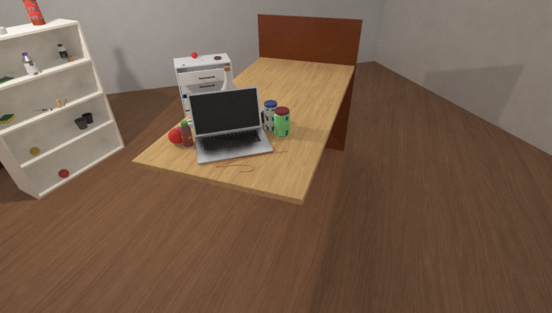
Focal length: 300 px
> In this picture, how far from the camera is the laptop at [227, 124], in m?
1.45 metres.
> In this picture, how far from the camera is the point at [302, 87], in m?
1.95 metres.
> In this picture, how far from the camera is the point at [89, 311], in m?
1.55 metres.
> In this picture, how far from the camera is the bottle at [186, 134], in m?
1.34 metres.
